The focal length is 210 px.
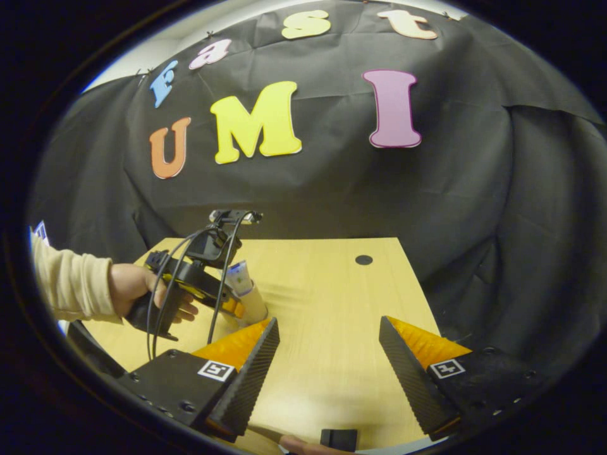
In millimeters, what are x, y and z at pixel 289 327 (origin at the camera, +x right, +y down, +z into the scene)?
(-38, 244, 402)

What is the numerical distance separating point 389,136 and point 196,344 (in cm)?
82.2

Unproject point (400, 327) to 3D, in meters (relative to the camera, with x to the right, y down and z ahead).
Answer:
(0.062, 0.075, 0.110)

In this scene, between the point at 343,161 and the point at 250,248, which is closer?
the point at 343,161

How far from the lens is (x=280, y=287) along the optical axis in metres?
0.539

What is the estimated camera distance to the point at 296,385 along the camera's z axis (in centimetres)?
26.3

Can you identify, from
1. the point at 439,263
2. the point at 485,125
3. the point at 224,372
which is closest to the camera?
the point at 224,372

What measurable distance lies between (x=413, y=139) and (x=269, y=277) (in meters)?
0.655

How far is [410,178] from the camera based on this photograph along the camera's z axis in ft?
1.986

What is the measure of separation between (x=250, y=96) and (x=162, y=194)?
0.673 m

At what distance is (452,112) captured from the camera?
0.439 m

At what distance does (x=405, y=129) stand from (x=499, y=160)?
15.53 inches

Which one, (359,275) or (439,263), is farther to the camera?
(439,263)

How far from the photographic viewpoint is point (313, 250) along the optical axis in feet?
2.336

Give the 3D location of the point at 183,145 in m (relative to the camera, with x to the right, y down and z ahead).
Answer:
(-0.549, -0.417, 0.745)

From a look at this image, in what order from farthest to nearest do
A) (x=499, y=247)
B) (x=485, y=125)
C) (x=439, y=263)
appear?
(x=439, y=263)
(x=499, y=247)
(x=485, y=125)

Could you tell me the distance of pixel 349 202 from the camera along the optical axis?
0.695 metres

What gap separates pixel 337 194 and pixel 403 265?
34.0cm

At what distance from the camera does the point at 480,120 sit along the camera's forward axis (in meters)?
0.404

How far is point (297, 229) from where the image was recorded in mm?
793

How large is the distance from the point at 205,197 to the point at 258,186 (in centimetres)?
27.1

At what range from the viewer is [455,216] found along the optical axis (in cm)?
63.3

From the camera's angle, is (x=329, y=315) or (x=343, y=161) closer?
(x=329, y=315)
